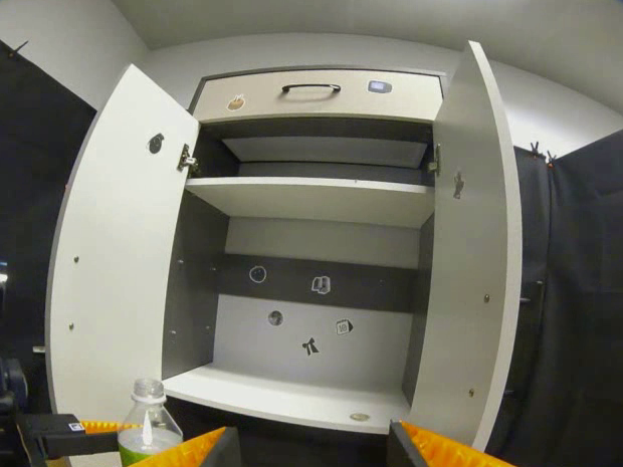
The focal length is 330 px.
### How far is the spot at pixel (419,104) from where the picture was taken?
54.8cm or so.

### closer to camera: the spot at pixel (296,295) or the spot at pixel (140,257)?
the spot at pixel (140,257)

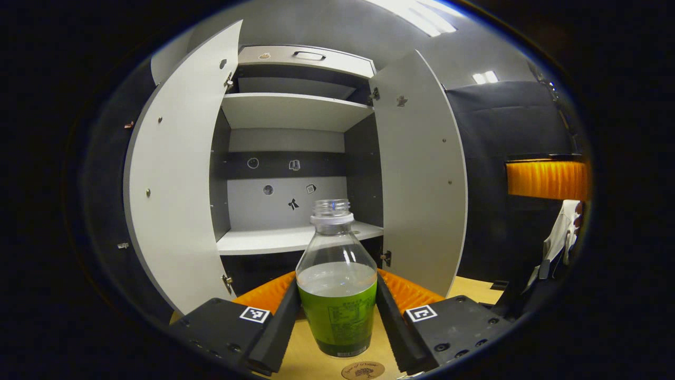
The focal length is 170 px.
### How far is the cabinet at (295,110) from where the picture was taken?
48.8cm or so.

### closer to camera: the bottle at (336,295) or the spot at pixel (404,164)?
the bottle at (336,295)

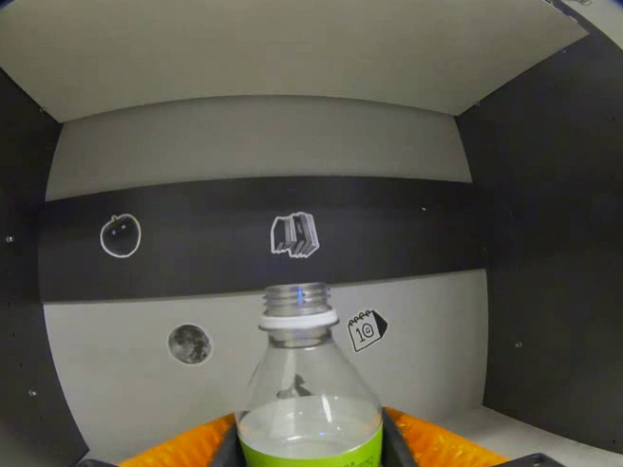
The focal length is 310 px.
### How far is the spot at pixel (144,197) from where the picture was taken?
25.6cm or so.

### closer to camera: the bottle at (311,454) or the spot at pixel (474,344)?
the bottle at (311,454)

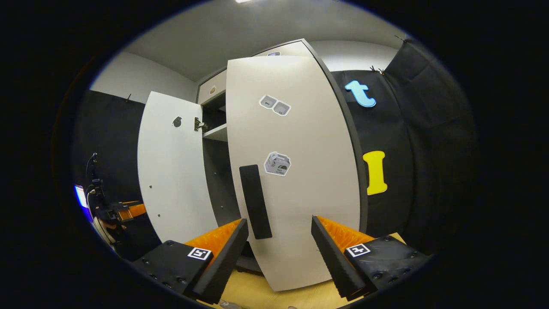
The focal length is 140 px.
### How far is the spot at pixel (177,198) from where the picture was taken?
31.9cm or so.

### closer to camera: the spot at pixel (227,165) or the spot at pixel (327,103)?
the spot at pixel (327,103)

